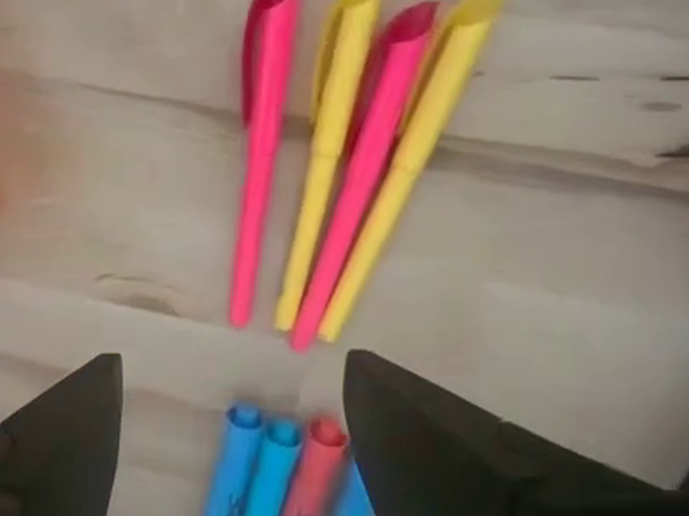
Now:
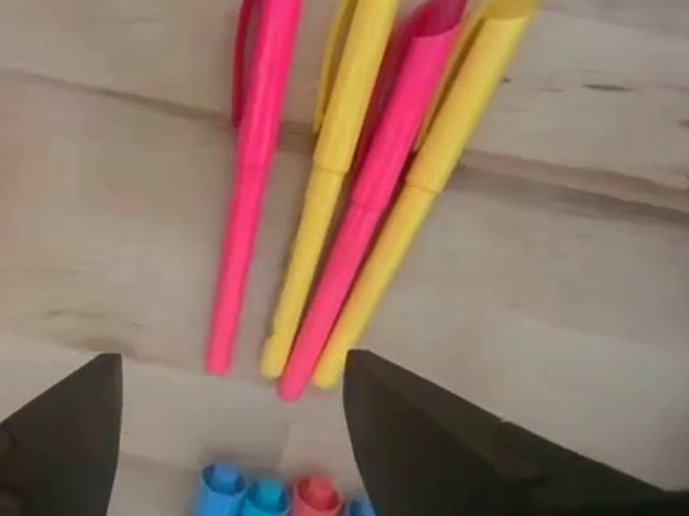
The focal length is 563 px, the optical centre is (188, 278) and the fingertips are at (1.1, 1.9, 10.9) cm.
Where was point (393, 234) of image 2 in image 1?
[383, 208]
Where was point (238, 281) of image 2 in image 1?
[252, 249]
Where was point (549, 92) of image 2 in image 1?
[521, 83]
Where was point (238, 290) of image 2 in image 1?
[253, 256]
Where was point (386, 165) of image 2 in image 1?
[373, 149]
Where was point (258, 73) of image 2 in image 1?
[262, 77]
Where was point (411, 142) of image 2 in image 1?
[393, 130]
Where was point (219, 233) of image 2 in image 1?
[237, 209]
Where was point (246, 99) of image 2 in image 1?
[254, 99]
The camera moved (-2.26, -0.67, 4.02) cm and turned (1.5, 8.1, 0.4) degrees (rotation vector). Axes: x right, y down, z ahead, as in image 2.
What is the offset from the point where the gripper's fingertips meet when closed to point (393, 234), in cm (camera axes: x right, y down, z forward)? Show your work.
In image 1: (383, 208)
Lens distortion: small
Corrected for the turn = (383, 208) rotated by (-1.5, -8.1, -0.4) degrees = (297, 224)
Shift in x = 297 - 393 = -96 px
Pixels from centre = 297 - 188 = 109 px
Depth = (focal length * move right - pixels from centre * move ahead) / shift = (563 * (-2.26) - 109 * 4.02) / (-96) = (-1272.38 - 438.18) / (-96) = -1710.56 / (-96) = 17.8 cm
Right of the camera = (x - centre x) * depth / focal length = (393 - 188) * 17.8 / 563 = 6.5 cm
Down from the camera = (y - centre y) * depth / focal length = (234 - 278) * 17.8 / 563 = -1.4 cm
From the fingertips = (right, down, depth) - fingertips = (6.5, -1.4, 17.8) - (1.1, 1.9, 10.9) = (5.4, -3.3, 6.9) cm
Between the fingers? no
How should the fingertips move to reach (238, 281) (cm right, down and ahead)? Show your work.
In image 1: (252, 249)
Lens distortion: small
Corrected for the turn = (252, 249) rotated by (-1.5, -8.1, -0.4) degrees = (172, 264)
Shift in x = 172 - 238 = -66 px
Pixels from centre = 172 - 188 = -16 px
Depth = (focal length * move right - pixels from centre * move ahead) / shift = (563 * (-2.26) - (-16) * 4.02) / (-66) = (-1272.38 - (-64.32)) / (-66) = -1208.06 / (-66) = 18.3 cm
Right of the camera = (x - centre x) * depth / focal length = (238 - 188) * 18.3 / 563 = 1.6 cm
Down from the camera = (y - centre y) * depth / focal length = (281 - 278) * 18.3 / 563 = 0.1 cm
From the fingertips = (right, down, depth) - fingertips = (1.6, 0.1, 18.3) - (1.1, 1.9, 10.9) = (0.5, -1.8, 7.4) cm
Between the fingers? no
